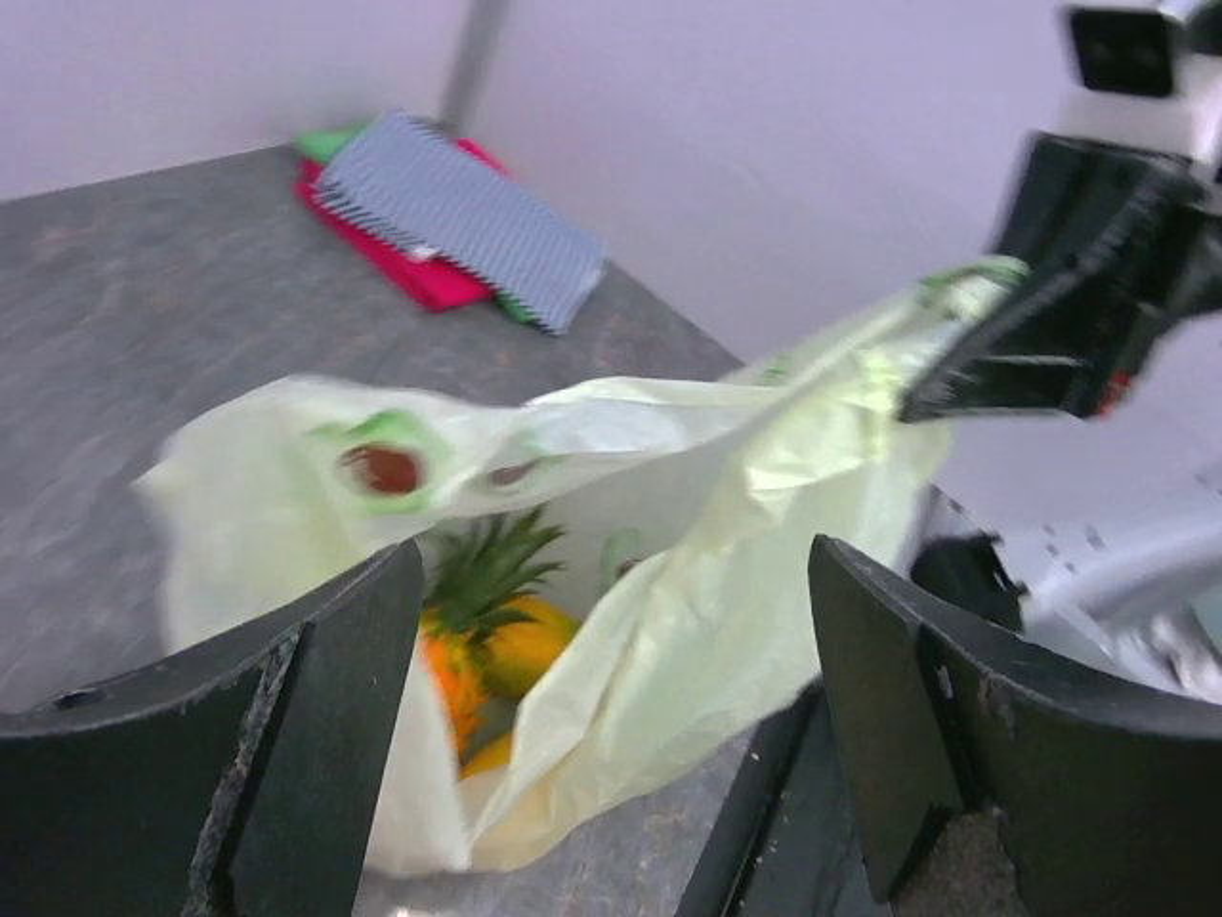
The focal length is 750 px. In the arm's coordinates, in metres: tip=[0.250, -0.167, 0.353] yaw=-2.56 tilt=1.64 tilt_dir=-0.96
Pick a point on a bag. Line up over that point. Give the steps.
Bag: at (252, 526)
Where the gripper would land: (456, 773)
Error right in the picture ≈ -0.076 m
Error up in the picture ≈ 0.044 m
Picture right, in the arm's axes = (cos(yaw), sin(yaw)) = (cos(-2.56), sin(-2.56)) = (-0.836, -0.549)
Picture up, in the arm's axes = (-sin(yaw), cos(yaw)) = (0.549, -0.836)
Move = error right * picture right + error up * picture up = -0.076 * (-0.836, -0.549) + 0.044 * (0.549, -0.836) = (0.088, 0.005) m
New position = tip + move = (0.250, -0.167) + (0.088, 0.005) = (0.338, -0.162) m
Length of the move = sqrt(0.088^2 + 0.005^2) = 0.088 m
Lined up to begin with (within 0.02 m)? 0.088 >= 0.02, so no
